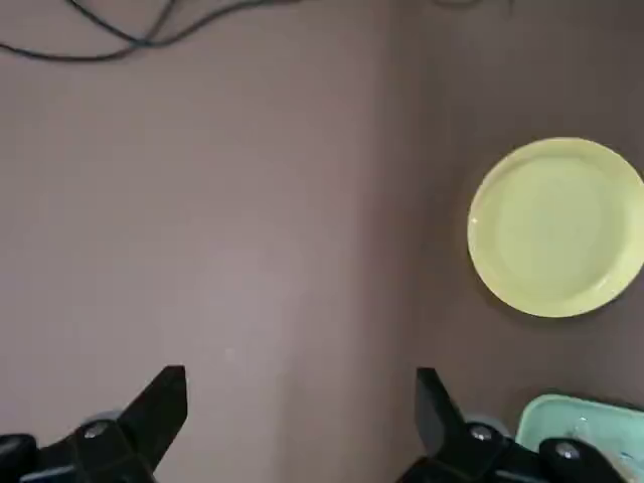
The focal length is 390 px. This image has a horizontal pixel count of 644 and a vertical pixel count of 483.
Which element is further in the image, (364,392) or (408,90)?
(364,392)

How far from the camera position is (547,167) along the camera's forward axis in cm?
41.3

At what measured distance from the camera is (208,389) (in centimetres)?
46.0

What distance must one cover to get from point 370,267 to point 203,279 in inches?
7.53

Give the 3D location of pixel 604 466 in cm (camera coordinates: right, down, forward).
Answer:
(6.1, 4.8, 8.4)

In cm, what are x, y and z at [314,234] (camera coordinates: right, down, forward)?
(-1.0, -1.4, 43.7)

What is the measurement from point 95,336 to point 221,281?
0.561 ft

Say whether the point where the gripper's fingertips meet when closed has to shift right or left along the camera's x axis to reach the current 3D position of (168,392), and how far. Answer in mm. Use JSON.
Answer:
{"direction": "left", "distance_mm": 42}

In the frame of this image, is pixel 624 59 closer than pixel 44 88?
Yes

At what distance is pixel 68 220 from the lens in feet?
1.483

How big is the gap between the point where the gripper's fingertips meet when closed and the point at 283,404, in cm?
33.1

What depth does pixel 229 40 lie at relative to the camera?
0.423 metres

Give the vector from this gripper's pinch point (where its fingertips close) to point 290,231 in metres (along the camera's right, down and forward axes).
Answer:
(-0.029, -0.068, 0.282)

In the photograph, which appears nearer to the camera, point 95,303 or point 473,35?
point 473,35

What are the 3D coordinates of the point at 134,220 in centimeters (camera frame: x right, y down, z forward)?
(-21.8, -3.0, 44.8)

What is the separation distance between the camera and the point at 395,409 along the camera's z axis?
449 mm

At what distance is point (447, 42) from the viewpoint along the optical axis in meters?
0.412

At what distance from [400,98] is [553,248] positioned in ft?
0.762

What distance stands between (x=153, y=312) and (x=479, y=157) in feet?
1.338

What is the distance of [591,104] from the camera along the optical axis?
40.8 cm

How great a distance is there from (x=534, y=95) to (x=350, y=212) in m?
0.231

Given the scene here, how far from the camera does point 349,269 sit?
43.8 centimetres

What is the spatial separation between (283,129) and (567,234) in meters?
0.329

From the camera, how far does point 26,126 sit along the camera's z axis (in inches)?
17.51

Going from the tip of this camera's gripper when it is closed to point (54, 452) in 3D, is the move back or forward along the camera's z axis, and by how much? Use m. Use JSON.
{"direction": "back", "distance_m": 0.059}
